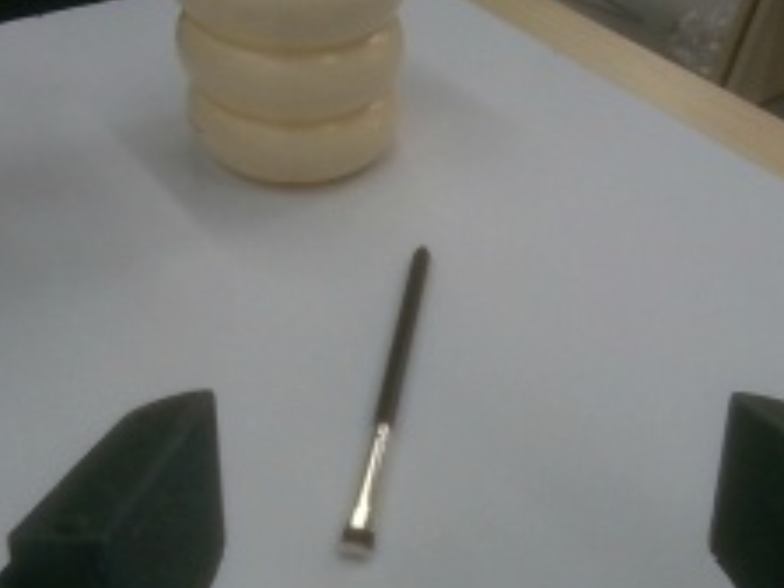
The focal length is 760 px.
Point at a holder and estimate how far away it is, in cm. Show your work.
Pixel: (295, 71)
Edges: (187, 75), (397, 75)
Apparent size = 397 - 187 = 210 px
True size ≈ 9.2 cm
Depth = focal length × true size / apparent size = 760 × 9.2 / 210 = 33.3 cm
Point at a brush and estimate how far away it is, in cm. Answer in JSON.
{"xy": [390, 400], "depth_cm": 27.3}
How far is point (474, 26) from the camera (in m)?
0.484
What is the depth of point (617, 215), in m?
0.361
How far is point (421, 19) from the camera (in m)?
0.484
